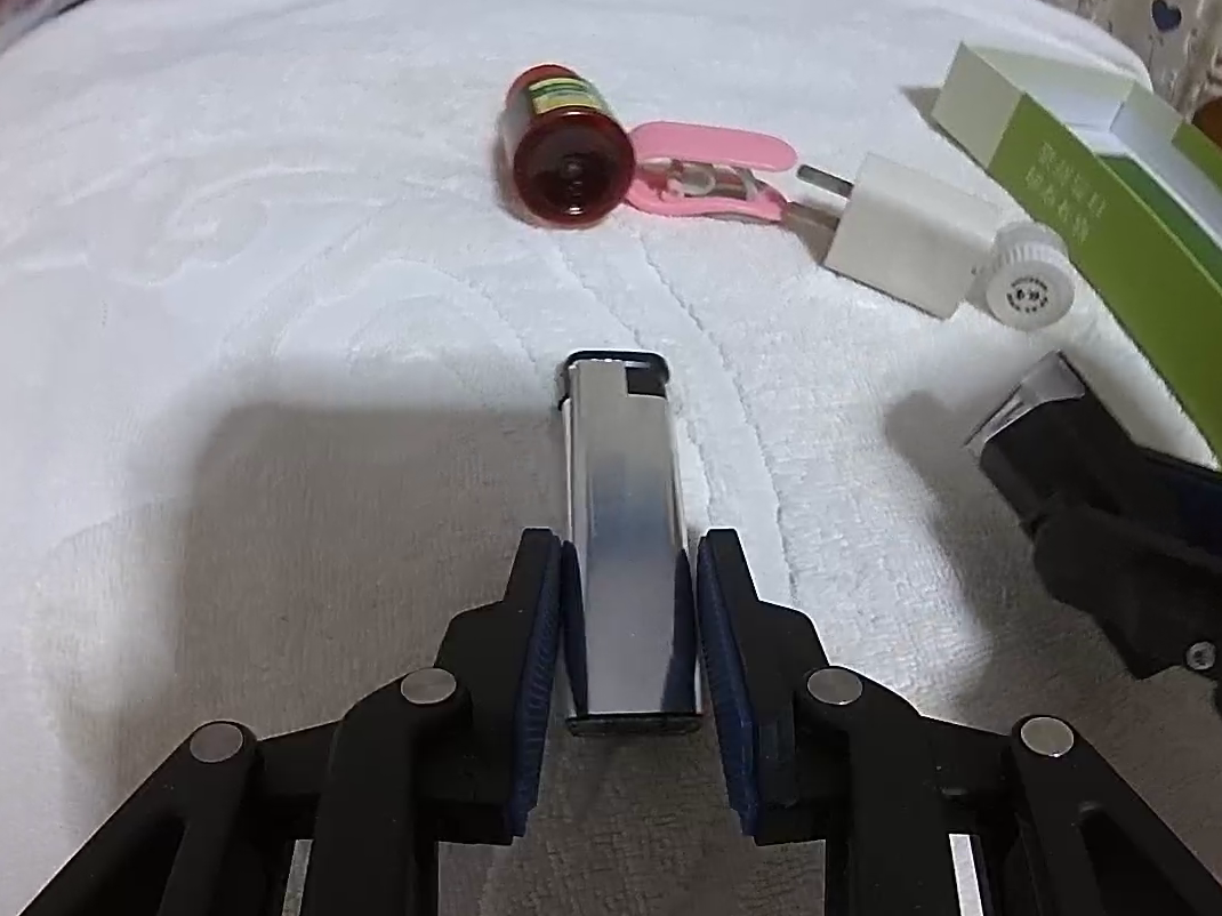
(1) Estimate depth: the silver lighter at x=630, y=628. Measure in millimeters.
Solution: 107
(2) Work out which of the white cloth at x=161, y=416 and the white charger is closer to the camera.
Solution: white cloth
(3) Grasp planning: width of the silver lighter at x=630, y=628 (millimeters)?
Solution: 20
